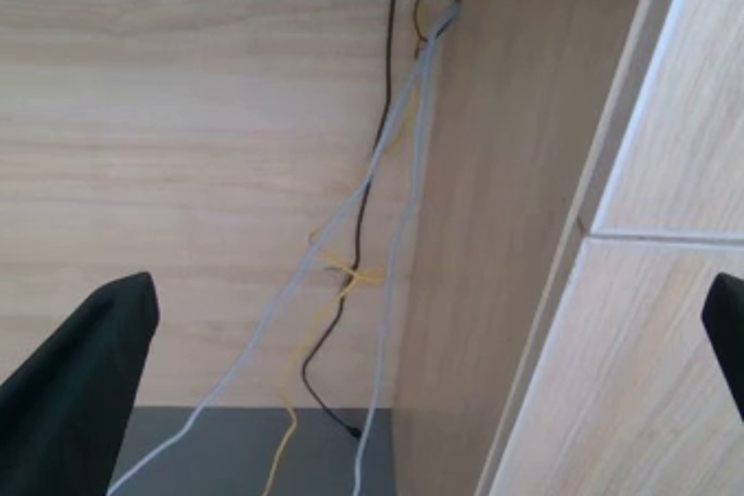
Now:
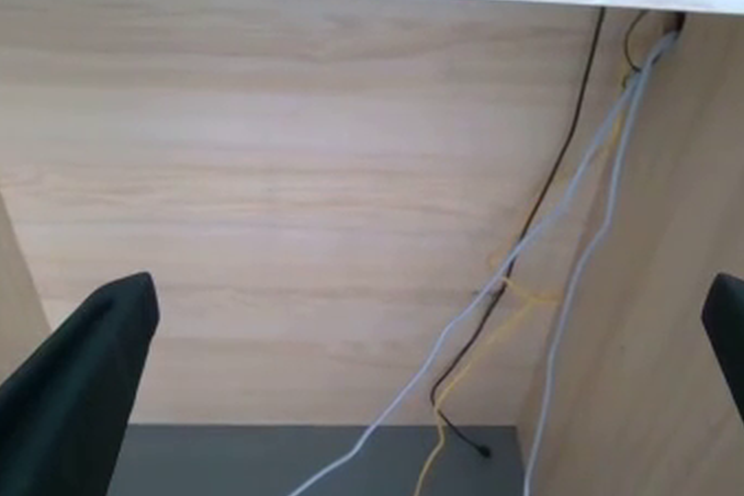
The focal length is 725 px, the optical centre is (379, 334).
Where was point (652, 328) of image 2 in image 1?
[443, 302]
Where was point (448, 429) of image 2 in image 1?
[314, 411]
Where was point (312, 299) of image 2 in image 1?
[160, 277]
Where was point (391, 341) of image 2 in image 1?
[248, 320]
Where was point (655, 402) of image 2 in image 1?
[442, 377]
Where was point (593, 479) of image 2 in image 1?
[419, 458]
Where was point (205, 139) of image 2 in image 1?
[18, 113]
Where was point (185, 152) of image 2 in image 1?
[1, 126]
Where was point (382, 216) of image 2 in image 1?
[212, 192]
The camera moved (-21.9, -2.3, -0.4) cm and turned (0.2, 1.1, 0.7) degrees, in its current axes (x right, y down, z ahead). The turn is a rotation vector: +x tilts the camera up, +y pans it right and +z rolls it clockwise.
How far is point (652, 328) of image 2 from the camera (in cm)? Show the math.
Same point in image 1: (443, 302)
Lens distortion: small
Without the rotation = (443, 302) rotated by (-0.2, -1.1, -0.7) degrees = (429, 304)
Disparity in x = 429 - 652 = -223 px
Pixels from centre = 429 - 379 = 50 px
Depth = (focal length * move right - pixels from centre * move ahead) / disparity = (725 * (-21.9) - 50 * (-0.4)) / (-223) = (-15877.5 - (-20)) / (-223) = -15857.5 / (-223) = 71.1 cm
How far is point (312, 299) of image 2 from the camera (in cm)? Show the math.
Same point in image 1: (160, 277)
Lens distortion: small
Without the rotation = (160, 277) rotated by (-0.2, -1.1, -0.7) degrees = (144, 282)
Disparity in x = 144 - 312 = -168 px
Pixels from centre = 144 - 379 = -235 px
Depth = (focal length * move right - pixels from centre * move ahead) / disparity = (725 * (-21.9) - (-235) * (-0.4)) / (-168) = (-15877.5 - 94) / (-168) = -15971.5 / (-168) = 95.1 cm
